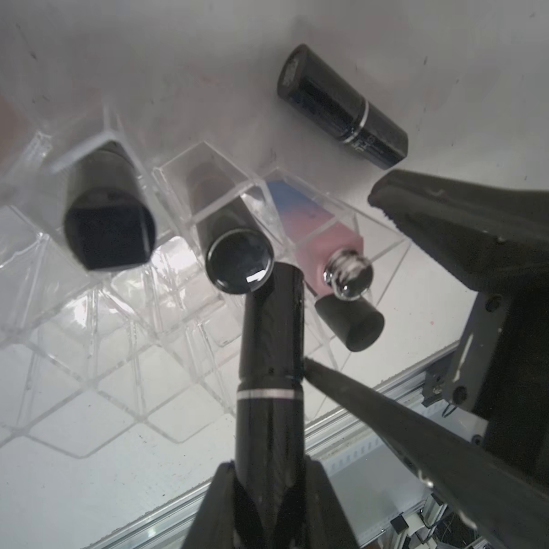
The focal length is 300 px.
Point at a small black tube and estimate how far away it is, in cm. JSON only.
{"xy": [313, 88], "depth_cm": 13.7}
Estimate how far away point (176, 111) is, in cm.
13.3
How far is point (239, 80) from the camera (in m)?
0.136
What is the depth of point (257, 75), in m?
0.138
